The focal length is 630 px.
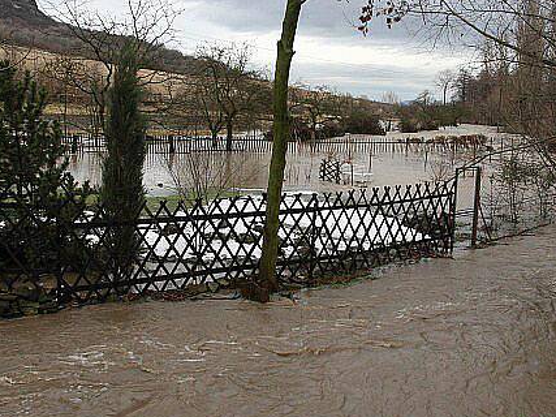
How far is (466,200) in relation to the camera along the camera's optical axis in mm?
16969

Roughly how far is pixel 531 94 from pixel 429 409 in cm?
525

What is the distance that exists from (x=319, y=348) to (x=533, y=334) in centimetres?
241

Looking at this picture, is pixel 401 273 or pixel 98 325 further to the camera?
pixel 401 273

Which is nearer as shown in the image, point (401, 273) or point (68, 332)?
point (68, 332)

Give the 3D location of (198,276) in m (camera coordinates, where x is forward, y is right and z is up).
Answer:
(8.07, -0.96, -0.83)

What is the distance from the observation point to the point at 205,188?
13711 millimetres

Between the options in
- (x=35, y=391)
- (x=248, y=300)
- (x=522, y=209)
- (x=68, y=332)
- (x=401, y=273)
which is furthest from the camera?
(x=522, y=209)

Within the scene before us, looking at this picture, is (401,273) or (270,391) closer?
(270,391)

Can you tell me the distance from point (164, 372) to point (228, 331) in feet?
3.66

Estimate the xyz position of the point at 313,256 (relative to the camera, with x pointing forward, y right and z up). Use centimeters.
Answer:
(844, 48, -62)

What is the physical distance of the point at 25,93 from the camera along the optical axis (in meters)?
7.20

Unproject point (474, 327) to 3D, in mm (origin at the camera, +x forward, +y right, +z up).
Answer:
(6811, 2146, -1297)

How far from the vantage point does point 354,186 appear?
59.5ft

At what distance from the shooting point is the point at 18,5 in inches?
1968

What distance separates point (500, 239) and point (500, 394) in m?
6.93

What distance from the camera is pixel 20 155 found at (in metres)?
7.11

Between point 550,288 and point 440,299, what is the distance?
6.03 feet

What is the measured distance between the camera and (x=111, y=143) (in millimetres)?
7938

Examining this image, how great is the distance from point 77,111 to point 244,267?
36.9 m

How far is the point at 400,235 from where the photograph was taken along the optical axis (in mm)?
10891

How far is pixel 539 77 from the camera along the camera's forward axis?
1009 centimetres

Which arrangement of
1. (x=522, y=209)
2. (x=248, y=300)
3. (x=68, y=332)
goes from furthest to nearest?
(x=522, y=209)
(x=248, y=300)
(x=68, y=332)
